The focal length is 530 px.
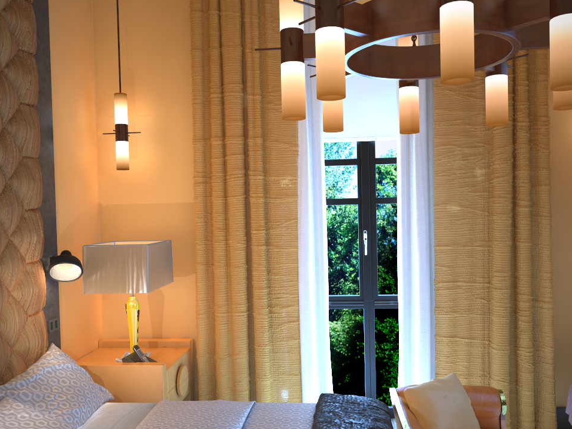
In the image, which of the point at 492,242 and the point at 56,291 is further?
the point at 492,242

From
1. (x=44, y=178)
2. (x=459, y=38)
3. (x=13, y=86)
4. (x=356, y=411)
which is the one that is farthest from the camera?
(x=44, y=178)

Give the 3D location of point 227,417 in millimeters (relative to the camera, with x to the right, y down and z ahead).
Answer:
(-290, 1012, 2633)

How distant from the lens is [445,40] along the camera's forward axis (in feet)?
4.59

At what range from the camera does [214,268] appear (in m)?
3.69

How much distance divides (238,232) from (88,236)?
110cm

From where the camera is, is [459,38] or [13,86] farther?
[13,86]

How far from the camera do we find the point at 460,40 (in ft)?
4.53

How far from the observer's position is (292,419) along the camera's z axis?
2679mm

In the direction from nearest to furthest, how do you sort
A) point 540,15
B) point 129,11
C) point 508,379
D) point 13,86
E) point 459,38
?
1. point 459,38
2. point 540,15
3. point 13,86
4. point 508,379
5. point 129,11

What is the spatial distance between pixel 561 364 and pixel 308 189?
215 centimetres

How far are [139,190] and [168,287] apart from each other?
0.75 metres

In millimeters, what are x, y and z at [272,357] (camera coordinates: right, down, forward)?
(-93, 1012, 3729)

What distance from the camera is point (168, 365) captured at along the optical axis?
11.2 ft

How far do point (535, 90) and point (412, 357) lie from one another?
198 cm

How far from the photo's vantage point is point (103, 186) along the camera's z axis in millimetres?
3988

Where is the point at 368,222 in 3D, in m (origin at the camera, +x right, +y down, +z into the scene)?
(0.62, 0.06, 4.03)

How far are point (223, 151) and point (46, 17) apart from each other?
134 cm

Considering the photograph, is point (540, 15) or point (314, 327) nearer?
point (540, 15)

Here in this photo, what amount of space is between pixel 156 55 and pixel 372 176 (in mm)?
1842

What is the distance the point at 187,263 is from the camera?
12.9 feet

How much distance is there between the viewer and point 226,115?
12.0 feet

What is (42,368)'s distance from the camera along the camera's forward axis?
9.08ft
